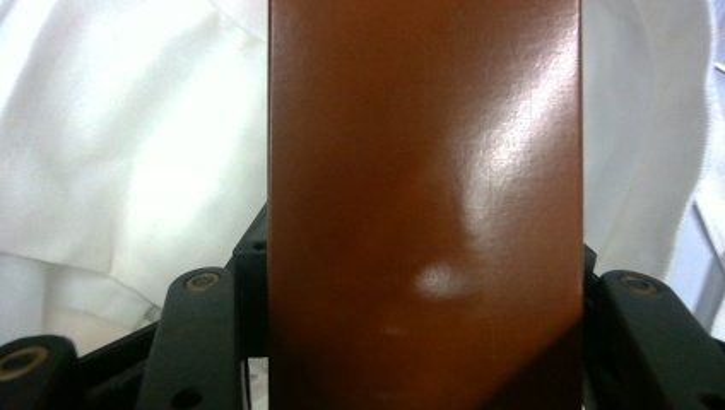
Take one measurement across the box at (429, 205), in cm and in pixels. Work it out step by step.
Real size ≈ 5.8 cm
Endpoints: (269, 205), (582, 205)
Apparent size = 582 - 269 = 313 px
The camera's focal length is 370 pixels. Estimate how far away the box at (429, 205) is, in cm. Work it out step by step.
Distance = focal length * real size / apparent size = 370 * 5.8 / 313 = 6.9 cm
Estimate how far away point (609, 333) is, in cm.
6.6
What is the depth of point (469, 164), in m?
0.07
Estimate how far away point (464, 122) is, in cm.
6.9
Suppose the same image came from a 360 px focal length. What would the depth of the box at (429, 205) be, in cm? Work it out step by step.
Distance = focal length * real size / apparent size = 360 * 5.8 / 313 = 6.7 cm
